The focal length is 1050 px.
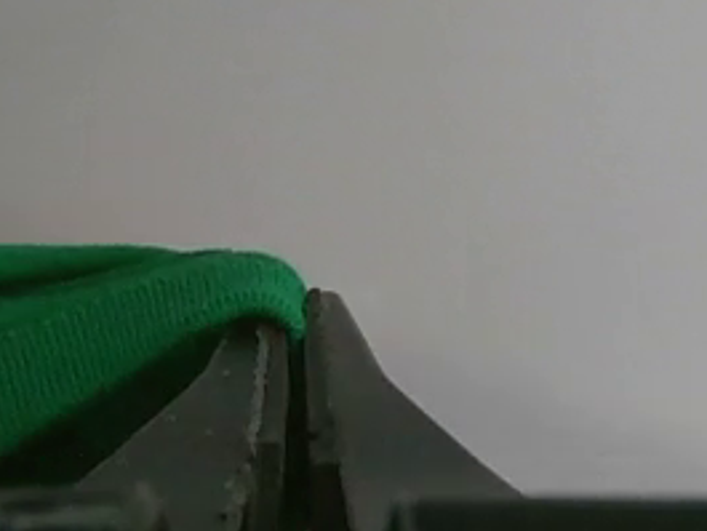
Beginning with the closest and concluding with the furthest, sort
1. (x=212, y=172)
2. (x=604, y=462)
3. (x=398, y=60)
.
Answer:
(x=398, y=60)
(x=212, y=172)
(x=604, y=462)

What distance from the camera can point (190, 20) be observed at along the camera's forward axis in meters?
0.531

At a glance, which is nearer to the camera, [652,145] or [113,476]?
[113,476]

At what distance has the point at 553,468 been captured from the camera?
62.8 centimetres

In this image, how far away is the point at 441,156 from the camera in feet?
1.784

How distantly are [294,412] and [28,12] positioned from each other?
0.494 metres

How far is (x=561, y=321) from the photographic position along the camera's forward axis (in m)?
0.580

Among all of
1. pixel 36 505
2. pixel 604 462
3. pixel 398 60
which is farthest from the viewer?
pixel 604 462

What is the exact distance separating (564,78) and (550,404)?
0.193m

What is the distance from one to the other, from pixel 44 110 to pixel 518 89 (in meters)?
0.260

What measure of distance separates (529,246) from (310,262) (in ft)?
0.395

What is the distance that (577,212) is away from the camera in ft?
1.796

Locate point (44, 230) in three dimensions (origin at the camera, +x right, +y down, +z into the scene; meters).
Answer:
(-0.183, -0.021, 0.610)

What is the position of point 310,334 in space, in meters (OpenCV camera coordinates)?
(-0.005, 0.008, 0.121)

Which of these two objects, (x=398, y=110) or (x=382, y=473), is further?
(x=398, y=110)

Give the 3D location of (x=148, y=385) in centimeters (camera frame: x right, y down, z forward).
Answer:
(-2.5, 1.4, 12.8)

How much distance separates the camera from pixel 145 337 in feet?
0.420

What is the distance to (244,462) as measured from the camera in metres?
0.085

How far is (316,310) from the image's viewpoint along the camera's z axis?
0.130 m

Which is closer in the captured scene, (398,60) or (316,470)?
(316,470)

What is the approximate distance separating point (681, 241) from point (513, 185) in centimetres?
9.1

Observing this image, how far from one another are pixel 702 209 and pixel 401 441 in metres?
0.480

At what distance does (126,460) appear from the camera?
0.281ft
